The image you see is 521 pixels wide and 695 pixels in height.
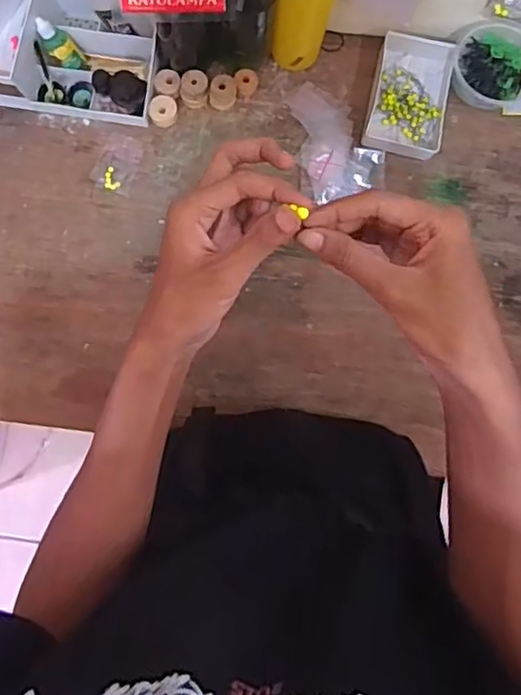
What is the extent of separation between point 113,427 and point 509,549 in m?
0.24

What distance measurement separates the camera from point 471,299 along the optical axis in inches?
13.85

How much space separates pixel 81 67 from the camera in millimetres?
656

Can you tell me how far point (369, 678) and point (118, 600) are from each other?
15.0cm

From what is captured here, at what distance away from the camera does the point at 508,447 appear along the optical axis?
1.209ft

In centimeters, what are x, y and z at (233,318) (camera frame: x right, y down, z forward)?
(-3.5, -4.3, 71.2)

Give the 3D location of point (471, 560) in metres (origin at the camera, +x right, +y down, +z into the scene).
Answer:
(0.117, 0.109, 0.417)

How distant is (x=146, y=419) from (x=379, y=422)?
0.35m

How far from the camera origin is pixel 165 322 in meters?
0.38

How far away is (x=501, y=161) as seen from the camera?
28.10 inches

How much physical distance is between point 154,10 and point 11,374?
1.374 ft

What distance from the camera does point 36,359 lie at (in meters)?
0.69

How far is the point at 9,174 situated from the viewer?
675mm

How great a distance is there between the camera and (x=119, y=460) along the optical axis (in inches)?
16.73

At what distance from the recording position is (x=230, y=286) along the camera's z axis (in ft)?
1.23

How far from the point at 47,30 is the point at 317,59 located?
12.80 inches

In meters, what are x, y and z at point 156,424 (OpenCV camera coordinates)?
(-0.071, 0.042, 0.429)

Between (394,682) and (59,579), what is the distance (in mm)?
206
